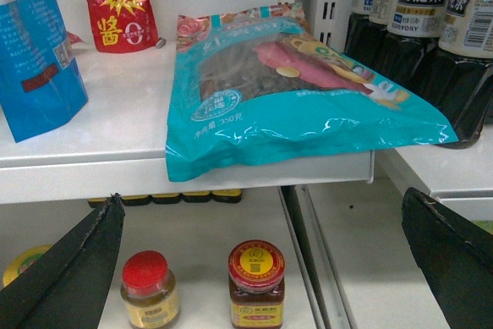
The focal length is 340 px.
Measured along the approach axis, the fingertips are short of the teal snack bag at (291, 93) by 16.6 cm.
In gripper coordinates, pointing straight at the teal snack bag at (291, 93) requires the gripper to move down.
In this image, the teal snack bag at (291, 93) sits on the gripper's right.
